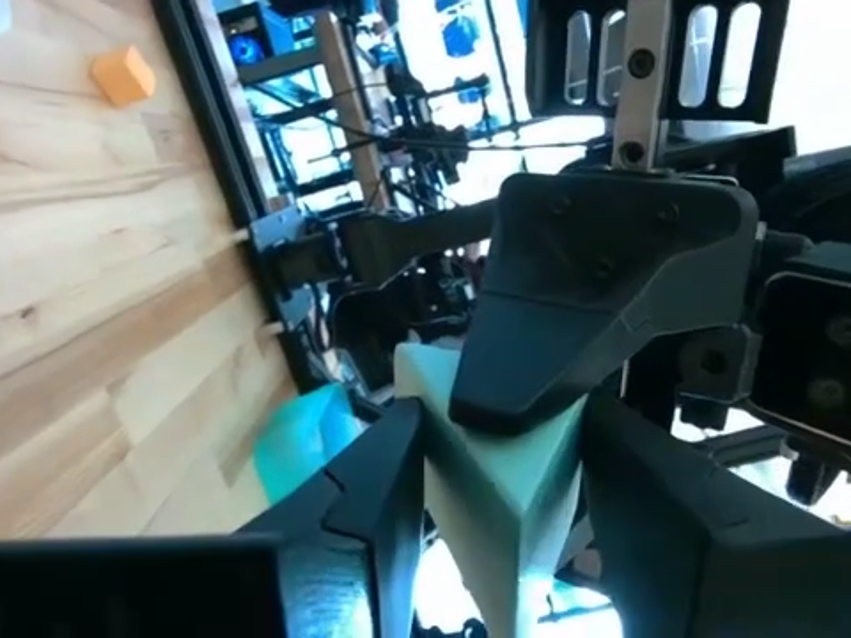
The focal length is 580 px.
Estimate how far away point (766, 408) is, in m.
0.164
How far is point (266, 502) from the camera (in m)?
0.528
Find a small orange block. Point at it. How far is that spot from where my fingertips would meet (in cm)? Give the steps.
Where the fingertips would meet: at (496, 426), depth ~ 11.0 cm
Small orange block: at (121, 70), depth ~ 42.9 cm
Forward = object depth - fingertip depth = 42.9 - 11.0 = 31.9 cm
Right of the fingertips ~ -25.3 cm
Down from the fingertips ~ -21.2 cm
Distance = sqrt(forward**2 + right**2 + down**2) = sqrt(31.9**2 + (-25.3)**2 + (-21.2)**2) = 45.9 cm
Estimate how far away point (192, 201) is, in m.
0.533
